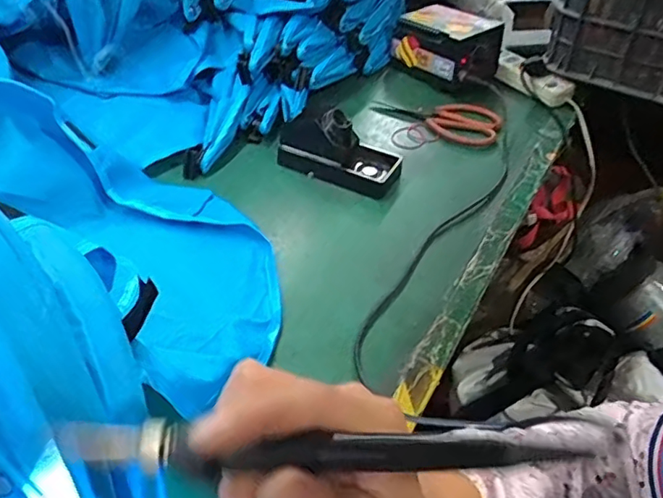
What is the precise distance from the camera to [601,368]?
88.6 centimetres

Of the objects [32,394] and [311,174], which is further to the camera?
[311,174]

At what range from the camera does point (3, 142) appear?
0.558m

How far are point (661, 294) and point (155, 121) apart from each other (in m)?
0.792

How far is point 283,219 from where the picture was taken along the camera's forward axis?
2.113 feet

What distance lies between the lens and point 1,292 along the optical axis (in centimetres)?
27.2

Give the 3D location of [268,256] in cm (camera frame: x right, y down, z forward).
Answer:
(-6.7, 0.8, 58.6)

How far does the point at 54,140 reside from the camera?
0.594 meters

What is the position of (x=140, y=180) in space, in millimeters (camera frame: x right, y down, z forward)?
(-220, -79, 640)

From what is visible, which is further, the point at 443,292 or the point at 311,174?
the point at 311,174

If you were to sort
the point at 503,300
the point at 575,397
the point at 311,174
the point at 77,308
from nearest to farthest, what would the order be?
the point at 77,308 → the point at 311,174 → the point at 575,397 → the point at 503,300

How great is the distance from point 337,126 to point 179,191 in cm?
20.2

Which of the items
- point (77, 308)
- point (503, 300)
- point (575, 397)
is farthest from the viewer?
point (503, 300)

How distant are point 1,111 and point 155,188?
0.551ft

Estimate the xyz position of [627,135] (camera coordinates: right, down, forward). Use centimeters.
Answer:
(45.6, -17.5, 85.6)

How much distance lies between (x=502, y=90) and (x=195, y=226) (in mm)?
489

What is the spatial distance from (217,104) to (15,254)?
1.597 feet

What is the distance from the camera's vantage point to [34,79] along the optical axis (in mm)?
761

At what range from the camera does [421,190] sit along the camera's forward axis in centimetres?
74.4

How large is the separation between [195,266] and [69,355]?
0.289m

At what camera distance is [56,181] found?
58.6 centimetres

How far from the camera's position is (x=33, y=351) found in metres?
0.273
